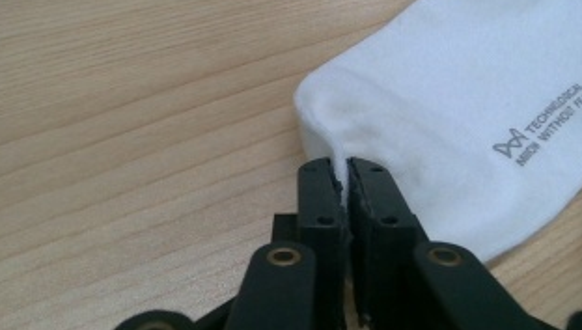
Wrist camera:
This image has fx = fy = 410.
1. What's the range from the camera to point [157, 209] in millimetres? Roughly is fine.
117
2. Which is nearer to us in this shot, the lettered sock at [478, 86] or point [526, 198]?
point [526, 198]
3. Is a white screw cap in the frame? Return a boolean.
False
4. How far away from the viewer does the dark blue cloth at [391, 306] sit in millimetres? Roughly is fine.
Not in this picture
